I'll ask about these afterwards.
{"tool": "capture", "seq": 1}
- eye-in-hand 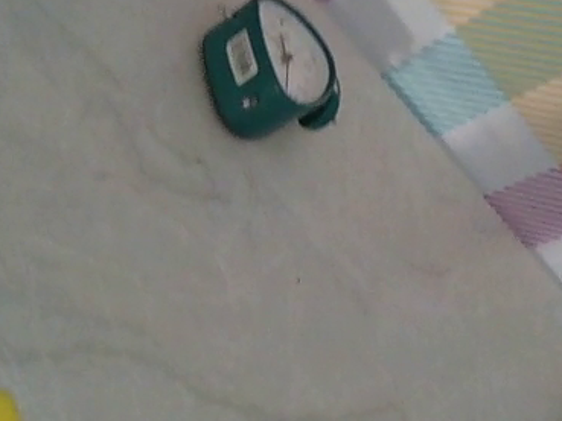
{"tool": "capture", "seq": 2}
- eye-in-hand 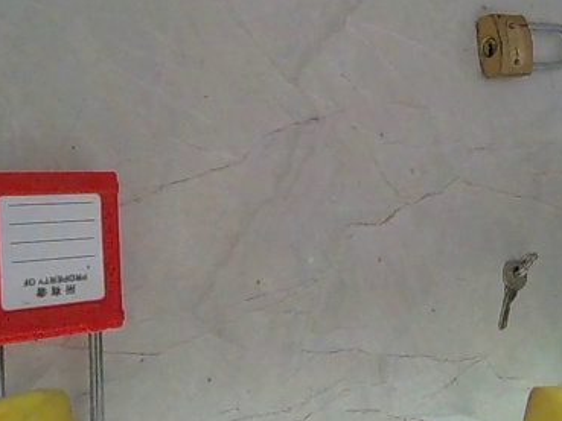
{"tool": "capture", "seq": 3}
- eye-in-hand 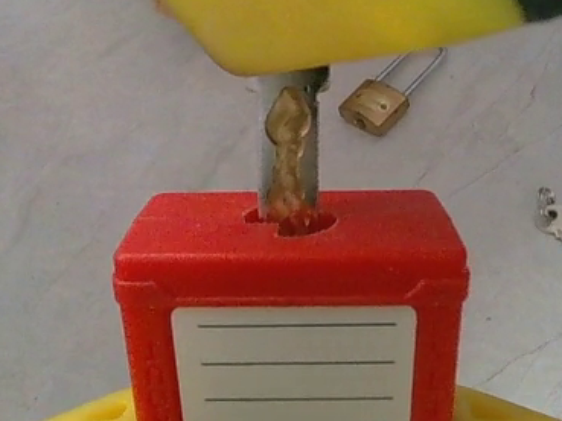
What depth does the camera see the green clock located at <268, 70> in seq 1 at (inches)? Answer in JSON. {"result_in": 14.7}
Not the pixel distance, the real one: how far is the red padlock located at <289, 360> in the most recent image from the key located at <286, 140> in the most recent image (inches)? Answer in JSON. {"result_in": 0.9}
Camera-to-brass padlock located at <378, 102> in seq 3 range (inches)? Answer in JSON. {"result_in": 12.7}
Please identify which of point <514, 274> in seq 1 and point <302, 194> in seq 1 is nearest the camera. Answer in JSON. {"result": "point <302, 194> in seq 1"}
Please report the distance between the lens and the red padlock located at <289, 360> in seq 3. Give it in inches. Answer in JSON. {"result_in": 2.6}
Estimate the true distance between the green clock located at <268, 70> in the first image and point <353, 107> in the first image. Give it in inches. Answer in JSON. {"result_in": 6.3}
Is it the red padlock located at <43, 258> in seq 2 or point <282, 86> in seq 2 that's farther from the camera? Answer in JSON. {"result": "point <282, 86> in seq 2"}
